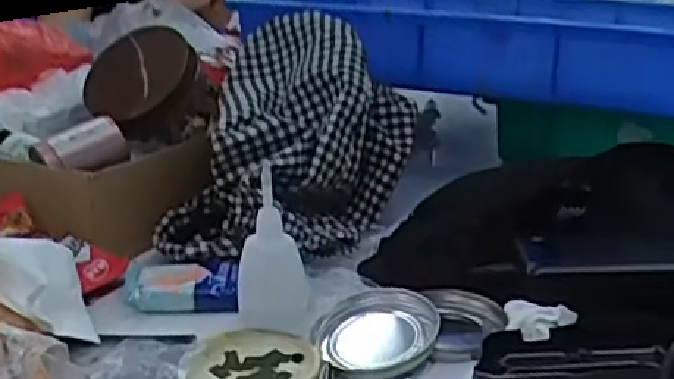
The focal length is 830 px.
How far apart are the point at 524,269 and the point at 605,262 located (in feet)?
0.164

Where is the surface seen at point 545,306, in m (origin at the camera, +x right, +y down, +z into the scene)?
(0.131, 0.073, 0.513)

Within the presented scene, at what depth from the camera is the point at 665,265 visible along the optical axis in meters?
0.508

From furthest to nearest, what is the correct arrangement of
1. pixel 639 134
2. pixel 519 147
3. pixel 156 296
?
pixel 519 147 → pixel 639 134 → pixel 156 296

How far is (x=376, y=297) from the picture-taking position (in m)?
0.538

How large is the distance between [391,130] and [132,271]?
237mm

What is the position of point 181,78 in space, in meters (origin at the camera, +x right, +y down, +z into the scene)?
(-0.129, -0.092, 0.693)

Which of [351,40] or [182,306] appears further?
[351,40]

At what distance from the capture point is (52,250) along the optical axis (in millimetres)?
555

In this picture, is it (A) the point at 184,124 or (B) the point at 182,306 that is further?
(A) the point at 184,124

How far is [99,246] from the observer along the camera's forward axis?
2.051 feet

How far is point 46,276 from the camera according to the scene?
1.693ft

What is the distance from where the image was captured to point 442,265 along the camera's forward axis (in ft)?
1.876

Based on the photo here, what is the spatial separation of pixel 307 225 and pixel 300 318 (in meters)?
0.110

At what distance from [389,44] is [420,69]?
3.7cm

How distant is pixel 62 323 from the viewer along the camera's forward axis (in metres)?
0.504

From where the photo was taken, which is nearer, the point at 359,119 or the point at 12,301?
the point at 12,301

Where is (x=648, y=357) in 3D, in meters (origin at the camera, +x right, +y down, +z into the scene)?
(0.173, 0.093, 0.452)

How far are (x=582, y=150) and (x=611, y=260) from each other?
0.267 m

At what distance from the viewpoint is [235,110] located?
0.659 metres

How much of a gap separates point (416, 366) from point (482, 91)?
1.217ft

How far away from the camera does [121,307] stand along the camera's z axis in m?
0.553

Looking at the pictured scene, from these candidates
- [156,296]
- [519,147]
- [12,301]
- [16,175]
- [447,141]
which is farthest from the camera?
[447,141]
